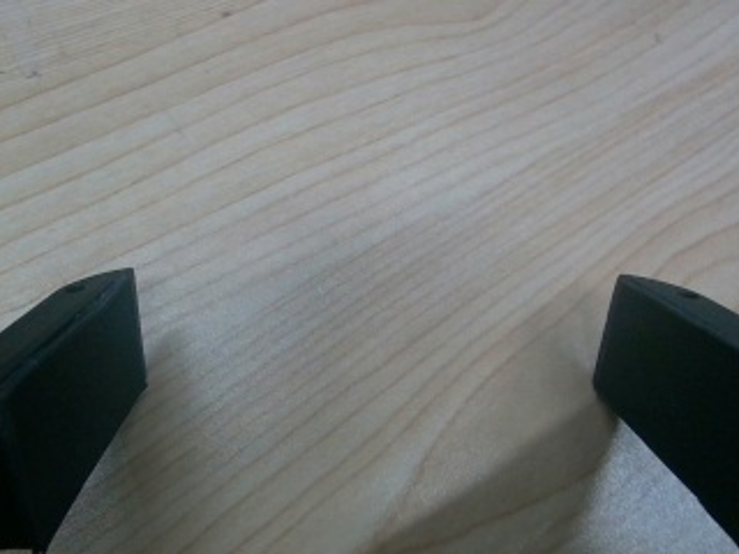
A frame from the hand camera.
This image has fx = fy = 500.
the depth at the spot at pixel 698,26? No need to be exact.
approx. 6 inches
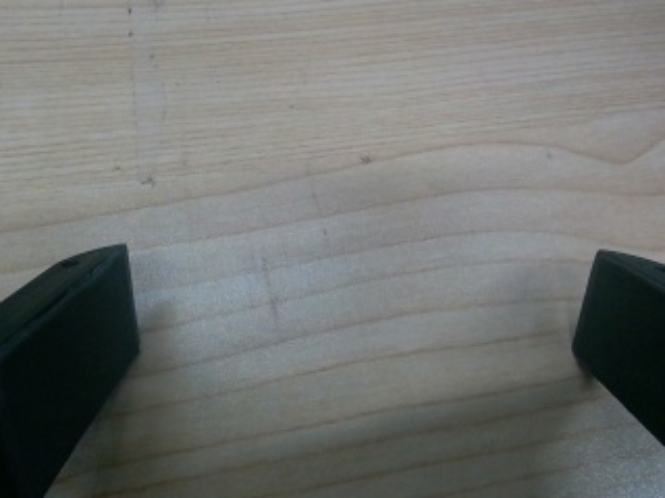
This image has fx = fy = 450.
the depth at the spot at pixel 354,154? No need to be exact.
approx. 5 inches
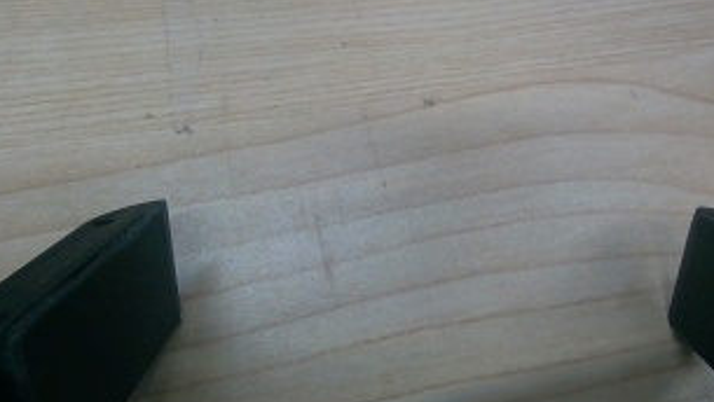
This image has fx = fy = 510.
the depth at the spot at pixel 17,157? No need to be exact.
approx. 5 inches
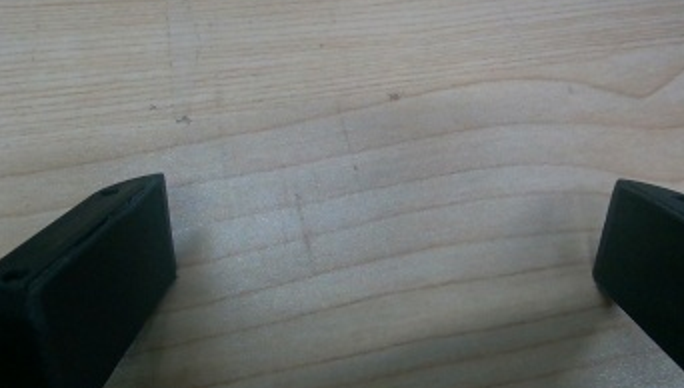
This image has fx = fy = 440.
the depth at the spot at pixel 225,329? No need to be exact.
approx. 4 inches
